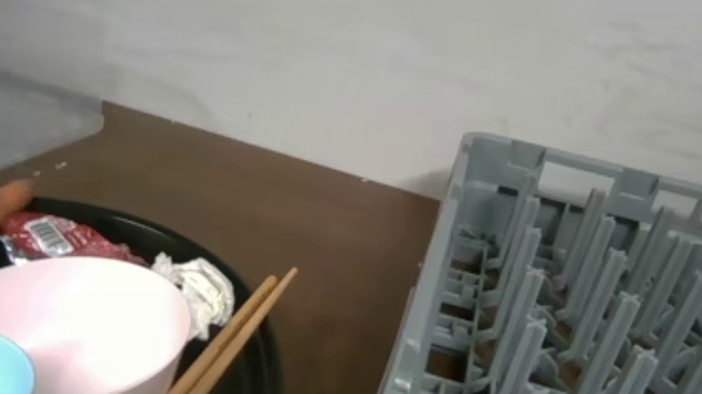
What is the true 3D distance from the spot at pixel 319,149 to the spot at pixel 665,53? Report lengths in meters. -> 0.351 metres
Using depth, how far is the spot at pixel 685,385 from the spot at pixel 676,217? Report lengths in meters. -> 0.207 metres
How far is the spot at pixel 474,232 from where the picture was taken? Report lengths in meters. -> 0.548 metres
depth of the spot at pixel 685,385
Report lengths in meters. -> 0.350 metres
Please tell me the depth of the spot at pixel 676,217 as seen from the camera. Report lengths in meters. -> 0.516 metres
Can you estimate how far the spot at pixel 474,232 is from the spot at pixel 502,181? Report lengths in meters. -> 0.052 metres
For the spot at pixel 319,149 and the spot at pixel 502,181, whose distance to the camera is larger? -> The spot at pixel 319,149
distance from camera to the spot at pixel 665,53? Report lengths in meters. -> 0.532 metres
